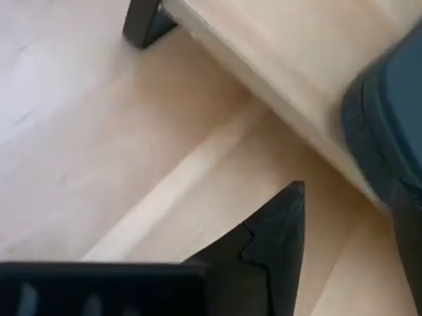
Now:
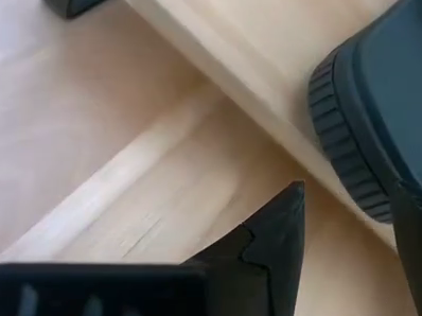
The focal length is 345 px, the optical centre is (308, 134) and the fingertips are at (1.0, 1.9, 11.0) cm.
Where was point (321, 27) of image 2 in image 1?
[352, 46]
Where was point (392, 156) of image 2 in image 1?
[411, 163]
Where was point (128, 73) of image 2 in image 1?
[189, 92]
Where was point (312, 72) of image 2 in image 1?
[345, 87]
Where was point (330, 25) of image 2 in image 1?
[360, 44]
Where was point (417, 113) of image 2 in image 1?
out of view
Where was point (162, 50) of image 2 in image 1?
[216, 71]
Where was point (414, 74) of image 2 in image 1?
out of view
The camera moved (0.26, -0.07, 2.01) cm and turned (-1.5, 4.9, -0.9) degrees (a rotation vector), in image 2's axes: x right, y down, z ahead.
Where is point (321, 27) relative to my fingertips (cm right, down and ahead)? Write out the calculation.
Same point in image 1: (352, 46)
Lens distortion: small
Corrected for the turn = (352, 46) rotated by (1.5, -4.9, 0.9) degrees = (324, 37)
Shift in y = 37 - 27 = 10 px
Pixels from centre = 37 - 134 = -97 px
Depth = (focal length · move down - pixels from centre · move ahead) / shift = (345 · (-0.07) - (-97) · 2.01) / 10 = (-24.15 - (-194.97)) / 10 = 170.82 / 10 = 17.1 cm
Right of the camera = (x - centre x) · depth / focal length = (321 - 308) · 17.1 / 345 = 0.6 cm
Down from the camera = (y - centre y) · depth / focal length = (27 - 134) · 17.1 / 345 = -5.3 cm
Offset = (right, down, depth) - fingertips = (0.6, -5.3, 17.1) - (1.0, 1.9, 11.0) = (-0.4, -7.2, 6.1) cm
Would closing now pinch that exact spot? no
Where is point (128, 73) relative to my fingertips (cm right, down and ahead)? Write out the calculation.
Same point in image 1: (189, 92)
Lens distortion: small
Corrected for the turn = (189, 92) rotated by (1.5, -4.9, 0.9) degrees = (155, 79)
Shift in x = 155 - 128 = 27 px
Pixels from centre = 155 - 308 = -153 px
Depth = (focal length · move right - pixels from centre · move ahead) / shift = (345 · 0.26 - (-153) · 2.01) / 27 = (89.7 - (-307.53)) / 27 = 397.23 / 27 = 14.7 cm
Right of the camera = (x - centre x) · depth / focal length = (128 - 308) · 14.7 / 345 = -7.7 cm
Down from the camera = (y - centre y) · depth / focal length = (73 - 134) · 14.7 / 345 = -2.6 cm
Offset = (right, down, depth) - fingertips = (-7.7, -2.6, 14.7) - (1.0, 1.9, 11.0) = (-8.7, -4.5, 3.7) cm
Would closing now pinch that exact spot? no
